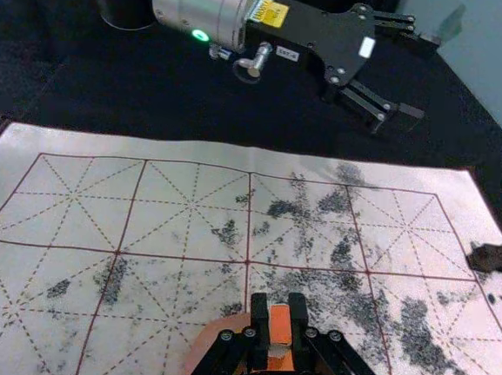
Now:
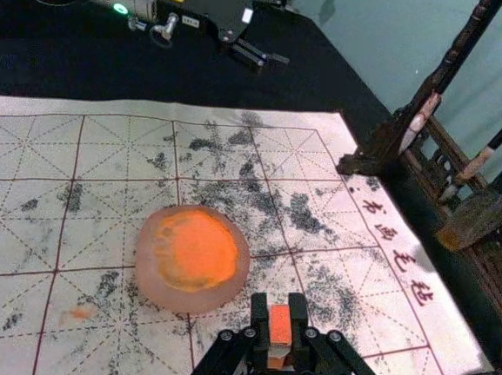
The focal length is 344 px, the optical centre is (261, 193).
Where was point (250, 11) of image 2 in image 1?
[371, 41]
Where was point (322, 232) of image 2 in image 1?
[449, 374]
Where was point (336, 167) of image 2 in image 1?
[466, 257]
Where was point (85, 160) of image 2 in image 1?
[137, 224]
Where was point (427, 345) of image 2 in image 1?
out of view
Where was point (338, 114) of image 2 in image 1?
[466, 172]
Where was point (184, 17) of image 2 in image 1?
[279, 48]
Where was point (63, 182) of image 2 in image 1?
[105, 255]
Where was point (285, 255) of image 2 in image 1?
out of view
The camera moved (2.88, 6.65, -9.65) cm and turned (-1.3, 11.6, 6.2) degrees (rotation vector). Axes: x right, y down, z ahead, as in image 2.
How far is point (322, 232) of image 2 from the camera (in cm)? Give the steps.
Match in image 1: (449, 374)
Lens distortion: small
With the camera's turn undone = (449, 374) rotated by (1.3, -11.6, -6.2) degrees = (381, 333)
Parallax in y = 333 - 232 = 101 px
Pixels from centre = 333 - 193 = 140 px
Depth = (focal length * move down - pixels from centre * move ahead) / parallax = (344 * 6.65 - 140 * (-9.65)) / 101 = (2287.6 - (-1351)) / 101 = 3638.6 / 101 = 36.0 cm
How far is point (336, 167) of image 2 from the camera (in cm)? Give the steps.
Match in image 1: (466, 257)
Lens distortion: small
With the camera's turn undone = (466, 257) rotated by (1.3, -11.6, -6.2) degrees = (385, 227)
Parallax in y = 227 - 167 = 60 px
Pixels from centre = 227 - 193 = 34 px
Depth = (focal length * move down - pixels from centre * move ahead) / parallax = (344 * 6.65 - 34 * (-9.65)) / 60 = (2287.6 - (-328.1)) / 60 = 2615.7 / 60 = 43.6 cm
